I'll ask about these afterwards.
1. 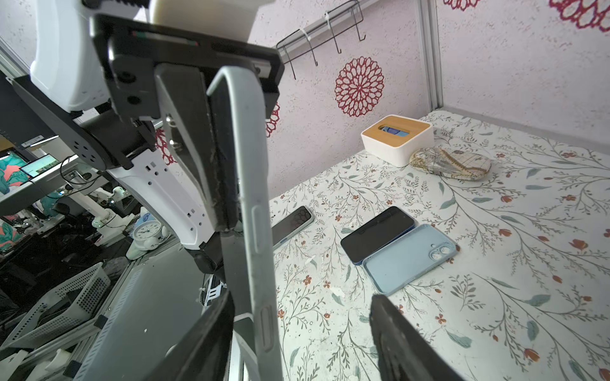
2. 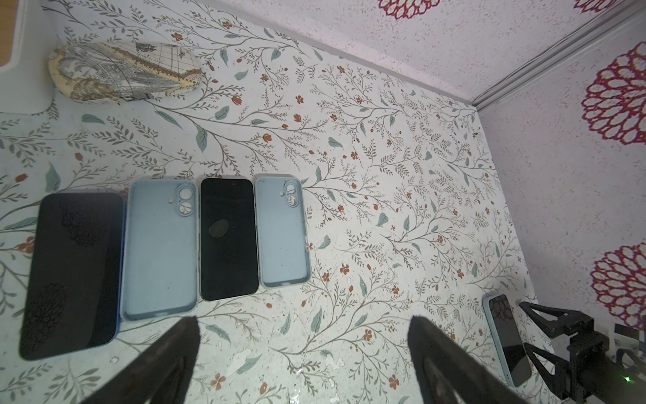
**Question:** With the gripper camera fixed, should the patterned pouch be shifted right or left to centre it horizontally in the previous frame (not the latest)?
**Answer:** Left.

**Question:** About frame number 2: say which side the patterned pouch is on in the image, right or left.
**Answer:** Left.

